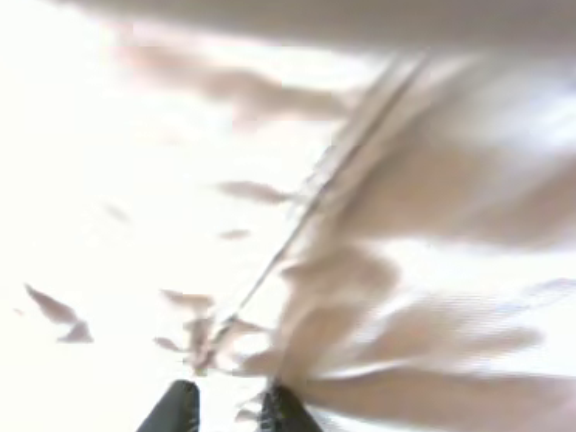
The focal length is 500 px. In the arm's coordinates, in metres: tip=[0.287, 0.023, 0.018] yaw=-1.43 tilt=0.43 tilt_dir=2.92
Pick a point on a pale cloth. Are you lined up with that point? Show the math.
Pale cloth: pixel (435, 180)
Where the gripper would land: (243, 324)
Error right in the picture ≈ 0.028 m
Error up in the picture ≈ 0.040 m
Picture right, in the arm's axes = (cos(yaw), sin(yaw)) = (cos(-1.43), sin(-1.43)) = (0.140, -0.990)
Picture up, in the arm's axes = (-sin(yaw), cos(yaw)) = (0.990, 0.140)
Move = error right · picture right + error up · picture up = 0.028 · (0.140, -0.990) + 0.040 · (0.990, 0.140) = (0.044, -0.022) m
Target = tip + move = (0.287, 0.023) + (0.044, -0.022) = (0.331, 0.001) m
Length of the move = √(0.044² + (-0.022)²) = 0.049 m
Lined up (within 0.02 m)? 0.049 ≥ 0.02, so no
